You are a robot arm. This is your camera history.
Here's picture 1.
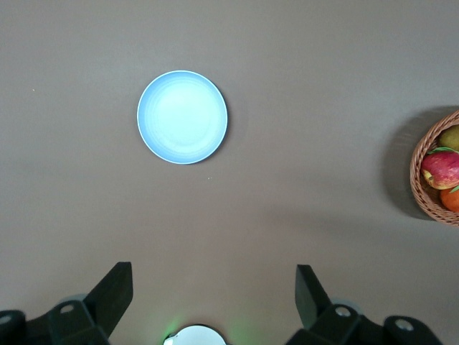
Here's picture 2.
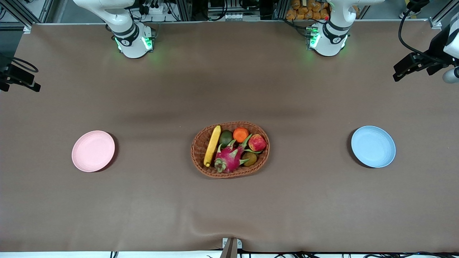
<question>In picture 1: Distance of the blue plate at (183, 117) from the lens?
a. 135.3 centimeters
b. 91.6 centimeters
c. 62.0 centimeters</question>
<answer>c. 62.0 centimeters</answer>
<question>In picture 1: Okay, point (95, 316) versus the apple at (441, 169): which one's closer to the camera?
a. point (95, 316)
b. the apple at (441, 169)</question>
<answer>a. point (95, 316)</answer>
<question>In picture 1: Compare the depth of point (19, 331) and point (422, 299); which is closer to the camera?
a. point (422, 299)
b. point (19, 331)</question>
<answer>b. point (19, 331)</answer>
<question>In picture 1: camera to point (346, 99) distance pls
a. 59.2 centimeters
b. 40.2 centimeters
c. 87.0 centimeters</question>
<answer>a. 59.2 centimeters</answer>
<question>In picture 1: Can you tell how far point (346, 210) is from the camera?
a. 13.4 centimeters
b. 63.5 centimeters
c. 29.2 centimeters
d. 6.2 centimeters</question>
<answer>b. 63.5 centimeters</answer>
